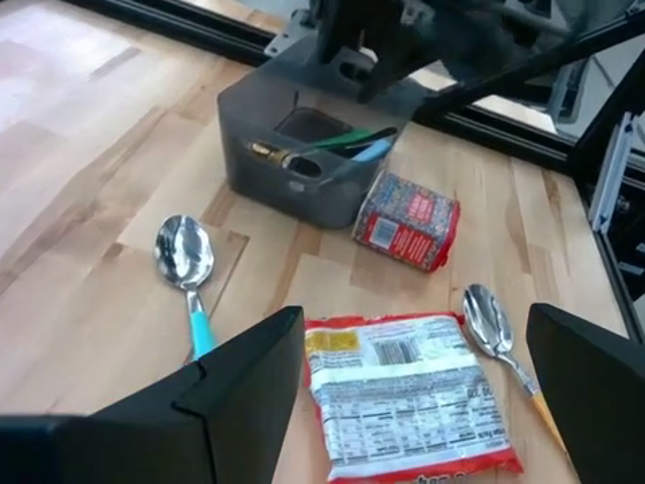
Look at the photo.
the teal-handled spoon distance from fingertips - 25.0 centimetres
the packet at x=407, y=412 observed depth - 26.4 centimetres
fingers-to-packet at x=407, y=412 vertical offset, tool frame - 13.0 centimetres down
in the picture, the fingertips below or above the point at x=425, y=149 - below
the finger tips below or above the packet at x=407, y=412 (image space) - above
